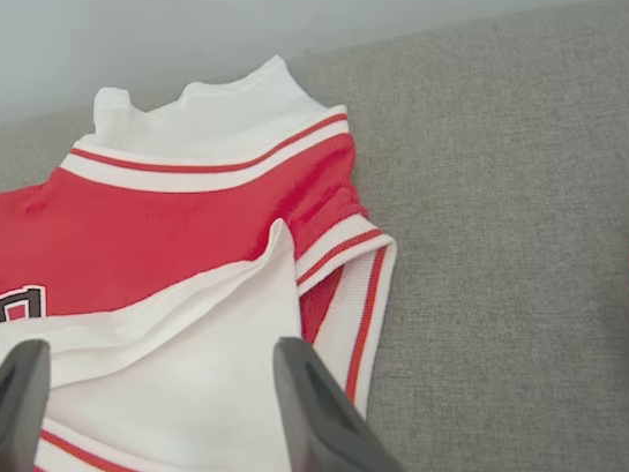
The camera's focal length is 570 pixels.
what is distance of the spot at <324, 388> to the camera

0.094 m

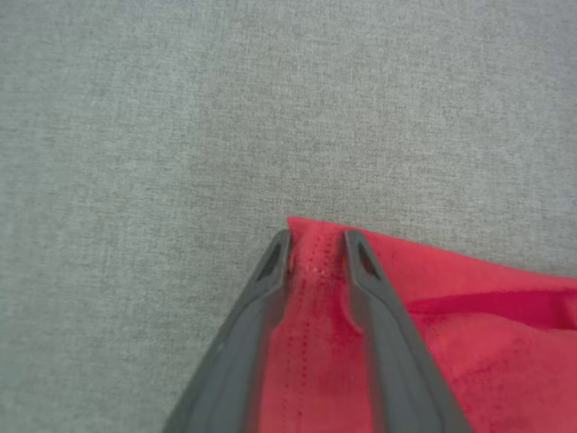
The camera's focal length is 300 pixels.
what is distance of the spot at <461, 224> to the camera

0.101 m

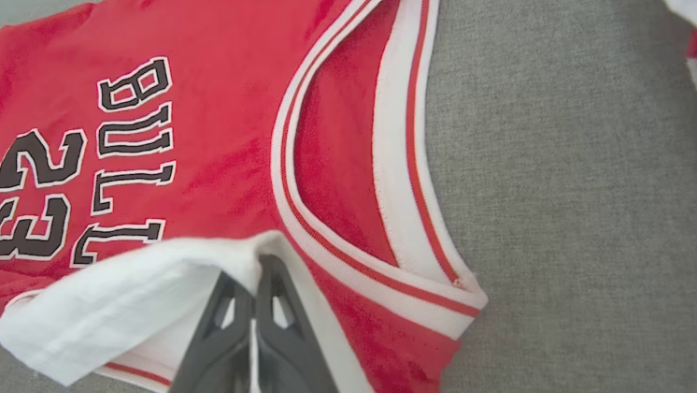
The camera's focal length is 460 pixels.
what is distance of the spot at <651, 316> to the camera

0.159 m

